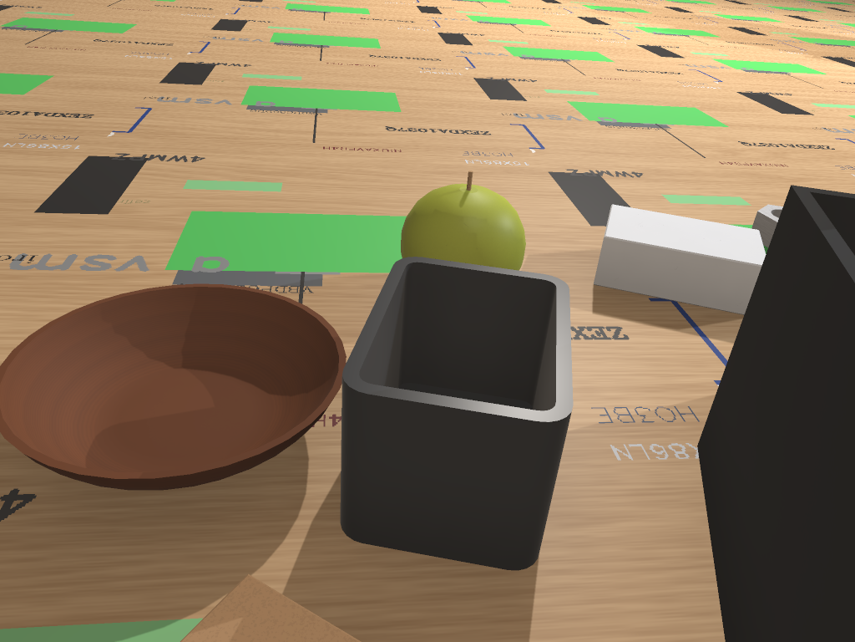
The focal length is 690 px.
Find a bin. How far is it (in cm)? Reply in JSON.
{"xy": [452, 446], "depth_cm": 21.4}
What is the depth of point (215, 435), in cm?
27.9
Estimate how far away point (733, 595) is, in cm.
22.1
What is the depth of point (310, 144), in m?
0.636
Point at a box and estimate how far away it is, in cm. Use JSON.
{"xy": [680, 258], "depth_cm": 40.6}
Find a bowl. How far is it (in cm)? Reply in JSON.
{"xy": [169, 385], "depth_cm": 30.5}
